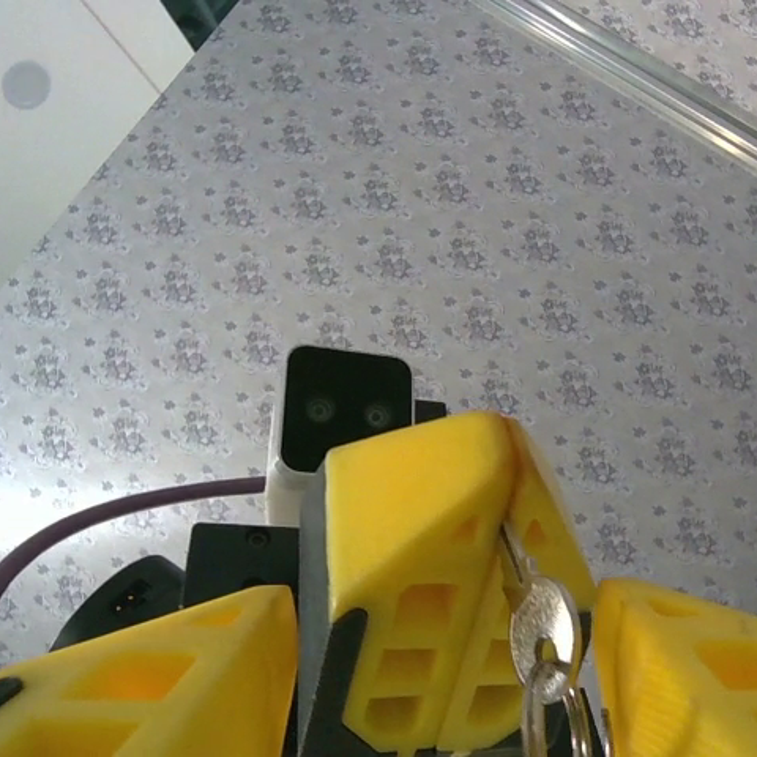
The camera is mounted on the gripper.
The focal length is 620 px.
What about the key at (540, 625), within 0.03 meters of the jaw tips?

yes

